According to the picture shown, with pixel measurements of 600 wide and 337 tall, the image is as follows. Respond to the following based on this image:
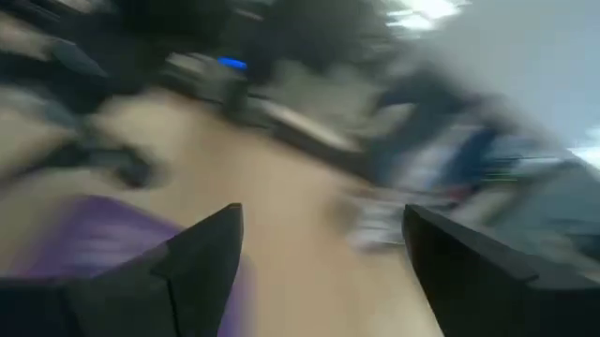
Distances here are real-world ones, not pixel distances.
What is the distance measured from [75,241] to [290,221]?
26.5cm

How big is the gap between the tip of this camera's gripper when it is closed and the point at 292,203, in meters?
0.377

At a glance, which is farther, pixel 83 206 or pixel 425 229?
pixel 83 206

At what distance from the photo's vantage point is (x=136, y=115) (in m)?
0.397

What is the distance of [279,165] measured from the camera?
551 millimetres

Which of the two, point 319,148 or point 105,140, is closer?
point 105,140

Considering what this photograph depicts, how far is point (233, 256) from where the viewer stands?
9.1 centimetres

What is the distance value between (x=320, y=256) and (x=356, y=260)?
3.36 inches

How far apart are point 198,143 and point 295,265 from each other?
0.219 meters

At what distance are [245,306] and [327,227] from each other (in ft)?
0.765

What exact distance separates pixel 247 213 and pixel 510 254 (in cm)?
34.6

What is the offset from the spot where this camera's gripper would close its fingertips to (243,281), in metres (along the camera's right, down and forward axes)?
(-0.068, 0.097, 0.200)

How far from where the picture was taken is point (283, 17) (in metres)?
0.491

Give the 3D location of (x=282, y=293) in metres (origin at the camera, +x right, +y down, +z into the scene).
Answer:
(-0.019, 0.137, 0.332)

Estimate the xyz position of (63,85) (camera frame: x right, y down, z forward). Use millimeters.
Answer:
(-158, -55, 201)

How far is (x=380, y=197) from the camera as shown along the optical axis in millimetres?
505

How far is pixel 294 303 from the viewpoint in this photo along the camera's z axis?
33.2cm

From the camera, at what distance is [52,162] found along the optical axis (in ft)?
0.703

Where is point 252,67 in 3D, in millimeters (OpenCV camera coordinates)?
(-81, -172, 521)

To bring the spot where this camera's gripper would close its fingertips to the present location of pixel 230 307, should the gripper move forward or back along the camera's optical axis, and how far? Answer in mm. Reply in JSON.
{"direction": "forward", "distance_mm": 168}

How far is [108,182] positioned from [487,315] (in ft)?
1.053

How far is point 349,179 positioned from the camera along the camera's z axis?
72.6 cm

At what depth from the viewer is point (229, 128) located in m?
0.532

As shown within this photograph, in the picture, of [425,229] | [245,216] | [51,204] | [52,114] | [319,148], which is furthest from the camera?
[319,148]

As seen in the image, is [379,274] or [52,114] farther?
[379,274]

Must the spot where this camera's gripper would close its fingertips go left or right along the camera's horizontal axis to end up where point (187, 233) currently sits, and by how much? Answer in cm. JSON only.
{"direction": "left", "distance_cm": 3.9}

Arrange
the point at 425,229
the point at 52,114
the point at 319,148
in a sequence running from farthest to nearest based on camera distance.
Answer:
1. the point at 319,148
2. the point at 52,114
3. the point at 425,229
